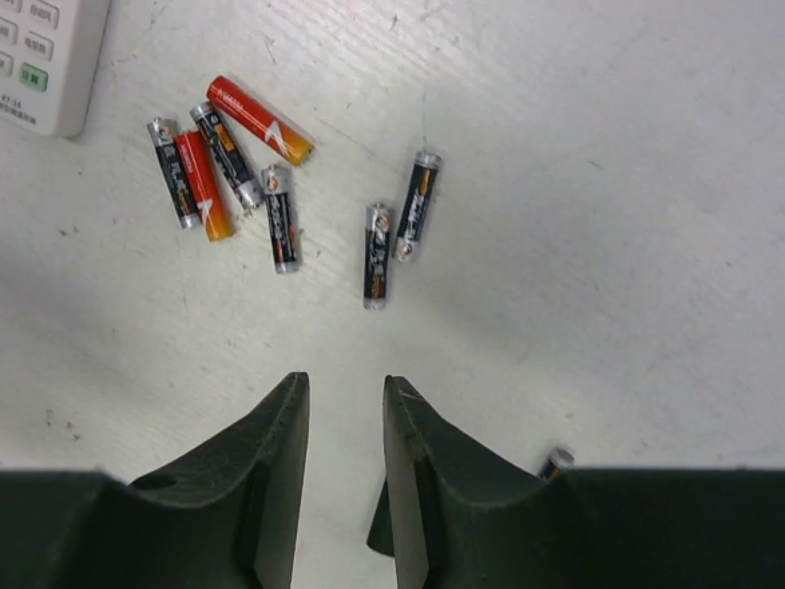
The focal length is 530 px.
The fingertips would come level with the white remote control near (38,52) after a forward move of 0.109 meters.
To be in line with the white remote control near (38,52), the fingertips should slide 0.109 meters to the left.
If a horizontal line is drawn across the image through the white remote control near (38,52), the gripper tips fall below it.
